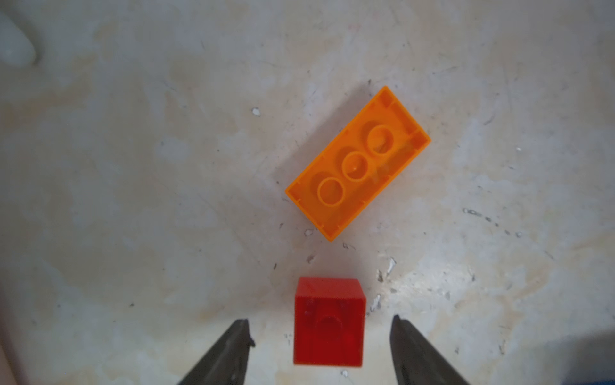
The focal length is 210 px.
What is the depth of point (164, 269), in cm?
11.5
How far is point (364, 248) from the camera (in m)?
0.113
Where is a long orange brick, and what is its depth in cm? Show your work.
Pixel: (357, 163)
Endpoints: (306, 215), (408, 113)
Apparent size = sqrt((408 - 306)^2 + (215 - 113)^2) = 144 px
Physical size: about 6.1 cm
Depth = focal length * physical size / apparent size = 210 * 6.1 / 144 = 8.9 cm
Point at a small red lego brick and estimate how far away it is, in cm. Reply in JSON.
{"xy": [327, 321], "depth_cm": 9.7}
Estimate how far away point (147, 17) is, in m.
0.102
